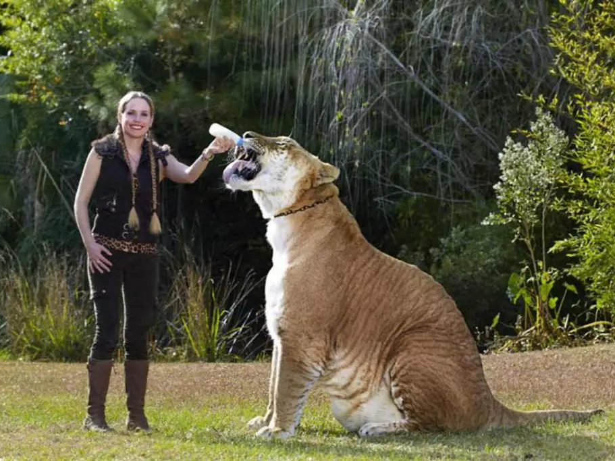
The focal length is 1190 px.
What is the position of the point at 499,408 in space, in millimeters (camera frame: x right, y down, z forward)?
(1173, 1090, 7293)

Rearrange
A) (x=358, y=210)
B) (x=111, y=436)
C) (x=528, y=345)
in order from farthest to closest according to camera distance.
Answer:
(x=358, y=210) > (x=528, y=345) > (x=111, y=436)

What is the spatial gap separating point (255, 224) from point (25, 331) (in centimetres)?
430

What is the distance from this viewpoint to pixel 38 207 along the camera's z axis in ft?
56.3

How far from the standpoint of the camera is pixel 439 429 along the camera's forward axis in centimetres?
713

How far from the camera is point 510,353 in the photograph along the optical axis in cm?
1273

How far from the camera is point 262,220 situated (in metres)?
16.9

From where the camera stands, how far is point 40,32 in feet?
57.8

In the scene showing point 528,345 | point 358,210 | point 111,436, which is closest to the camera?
point 111,436

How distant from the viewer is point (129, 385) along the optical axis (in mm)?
7346

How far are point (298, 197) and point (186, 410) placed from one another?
2.59 m

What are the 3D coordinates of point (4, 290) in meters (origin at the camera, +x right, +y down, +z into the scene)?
(-3.76, 0.75, 14.73)

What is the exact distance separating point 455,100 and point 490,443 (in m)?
8.08

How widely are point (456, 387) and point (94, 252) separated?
2303mm

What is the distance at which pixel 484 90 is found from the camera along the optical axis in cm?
1484

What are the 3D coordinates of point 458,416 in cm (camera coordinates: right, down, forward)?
(90, 111, 715)

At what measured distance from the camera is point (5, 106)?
1872cm

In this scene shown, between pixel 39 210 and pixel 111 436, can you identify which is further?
pixel 39 210

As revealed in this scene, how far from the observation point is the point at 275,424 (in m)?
7.03

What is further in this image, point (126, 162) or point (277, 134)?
point (277, 134)

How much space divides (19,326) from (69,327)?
2.27ft

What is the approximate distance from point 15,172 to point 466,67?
24.8 ft
